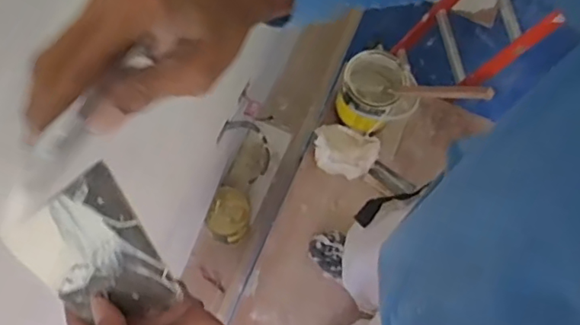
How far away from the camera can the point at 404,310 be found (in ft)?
1.670

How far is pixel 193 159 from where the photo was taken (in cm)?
177.8

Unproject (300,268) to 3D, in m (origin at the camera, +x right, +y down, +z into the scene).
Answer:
(0.030, 0.297, 1.613)

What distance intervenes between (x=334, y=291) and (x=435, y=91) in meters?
0.610

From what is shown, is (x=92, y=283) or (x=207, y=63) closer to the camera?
(x=207, y=63)

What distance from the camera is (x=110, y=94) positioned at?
0.301 meters

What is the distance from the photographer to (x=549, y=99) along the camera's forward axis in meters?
0.328

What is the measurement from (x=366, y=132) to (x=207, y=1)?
1.431 metres

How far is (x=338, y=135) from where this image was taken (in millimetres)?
1711

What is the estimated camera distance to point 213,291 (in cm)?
224.2

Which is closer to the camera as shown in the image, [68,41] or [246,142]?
[68,41]

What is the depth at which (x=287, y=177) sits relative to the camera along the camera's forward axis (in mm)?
2438

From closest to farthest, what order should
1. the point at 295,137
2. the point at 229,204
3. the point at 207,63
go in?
the point at 207,63
the point at 229,204
the point at 295,137

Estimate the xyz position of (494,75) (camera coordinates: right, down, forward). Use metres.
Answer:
(0.673, -0.286, 1.883)

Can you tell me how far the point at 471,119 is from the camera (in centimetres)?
181.1

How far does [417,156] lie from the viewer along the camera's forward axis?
1.796 m

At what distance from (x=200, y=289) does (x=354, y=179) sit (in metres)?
0.869

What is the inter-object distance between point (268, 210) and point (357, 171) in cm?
83.6

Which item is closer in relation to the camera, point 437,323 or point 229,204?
point 437,323

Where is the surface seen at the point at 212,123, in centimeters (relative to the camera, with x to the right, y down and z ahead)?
(-23.6, -11.8, 174.8)

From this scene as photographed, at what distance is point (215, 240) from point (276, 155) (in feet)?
1.493

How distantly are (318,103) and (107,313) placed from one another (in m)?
2.384

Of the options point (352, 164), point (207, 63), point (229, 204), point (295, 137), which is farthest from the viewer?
point (295, 137)
